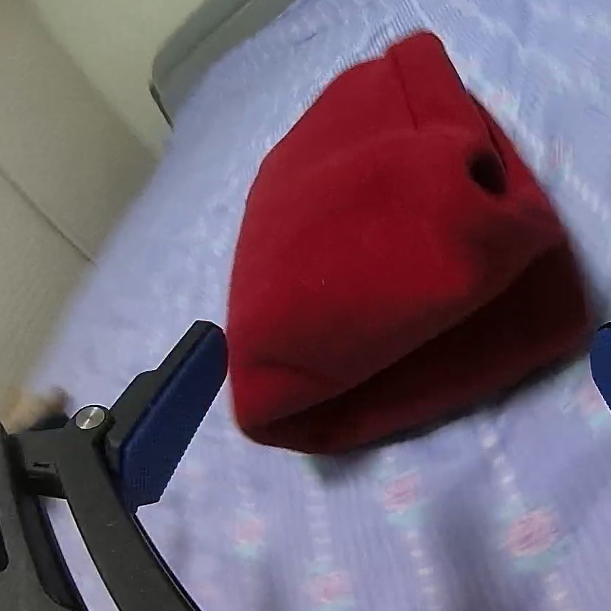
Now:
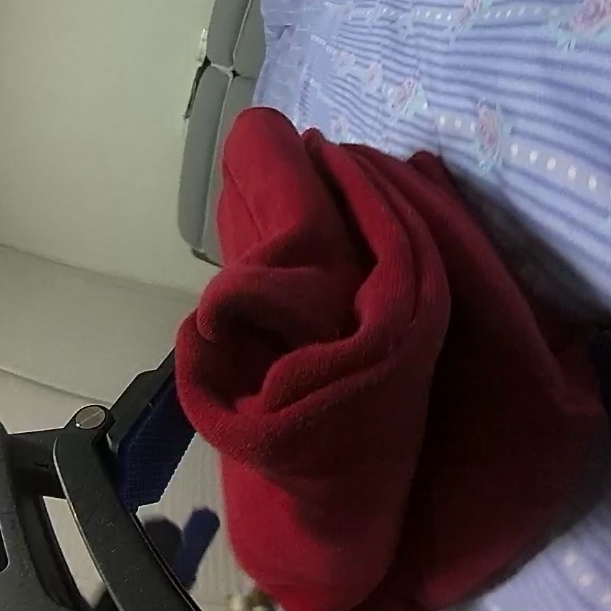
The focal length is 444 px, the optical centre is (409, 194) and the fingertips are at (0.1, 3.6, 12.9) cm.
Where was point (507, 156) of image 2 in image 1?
[560, 176]
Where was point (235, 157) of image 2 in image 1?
[406, 58]
